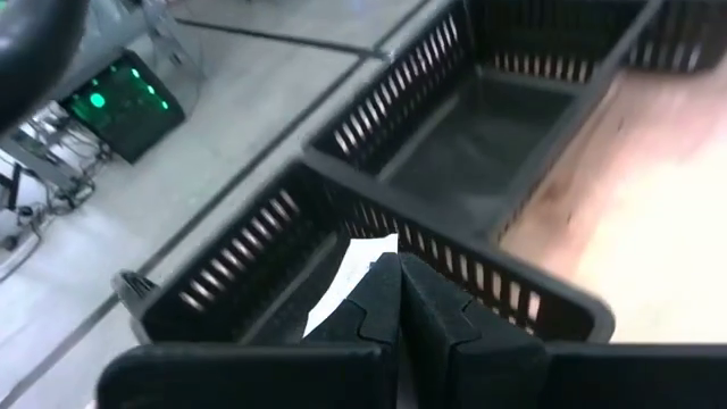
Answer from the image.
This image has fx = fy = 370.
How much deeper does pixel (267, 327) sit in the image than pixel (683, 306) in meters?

0.06 m.

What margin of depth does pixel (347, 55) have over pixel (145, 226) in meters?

0.35 m.

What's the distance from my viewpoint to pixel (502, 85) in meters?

0.25 m.

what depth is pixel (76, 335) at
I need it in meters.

1.37 m.

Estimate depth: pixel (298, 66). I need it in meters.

2.13 m.

